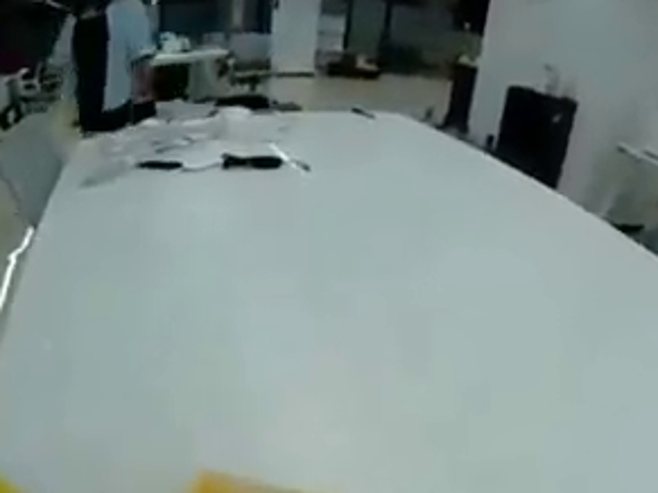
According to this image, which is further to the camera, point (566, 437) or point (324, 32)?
point (324, 32)

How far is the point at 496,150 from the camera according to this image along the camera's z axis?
8.776 feet

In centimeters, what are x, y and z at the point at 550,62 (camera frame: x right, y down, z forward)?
(126.1, -118.8, 252.4)

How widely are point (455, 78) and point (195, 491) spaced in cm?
362.0

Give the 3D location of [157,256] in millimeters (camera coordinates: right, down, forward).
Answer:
(-268, 6, 717)

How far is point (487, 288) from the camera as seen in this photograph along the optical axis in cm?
67.4

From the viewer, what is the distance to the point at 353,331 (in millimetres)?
561

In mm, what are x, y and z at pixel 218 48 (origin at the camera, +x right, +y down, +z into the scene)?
(-1371, -2496, 5457)

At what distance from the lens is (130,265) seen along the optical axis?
69.1 cm

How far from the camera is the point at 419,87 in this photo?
5517 mm

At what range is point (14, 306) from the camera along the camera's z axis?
1.949 feet

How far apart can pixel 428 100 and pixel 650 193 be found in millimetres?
2938

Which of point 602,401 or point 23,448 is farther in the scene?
point 602,401

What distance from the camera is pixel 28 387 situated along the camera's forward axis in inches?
17.77

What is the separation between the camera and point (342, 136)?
4.615ft

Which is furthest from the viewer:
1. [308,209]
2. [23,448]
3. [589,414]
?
[308,209]

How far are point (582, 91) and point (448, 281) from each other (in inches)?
91.73

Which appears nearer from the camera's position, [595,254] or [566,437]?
[566,437]

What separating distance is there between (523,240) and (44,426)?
0.81 metres

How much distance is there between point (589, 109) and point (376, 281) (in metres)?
2.38

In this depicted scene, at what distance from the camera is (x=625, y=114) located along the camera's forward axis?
7.590 feet

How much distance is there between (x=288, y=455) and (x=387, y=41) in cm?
612.9

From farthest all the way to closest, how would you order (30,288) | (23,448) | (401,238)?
(401,238) → (30,288) → (23,448)
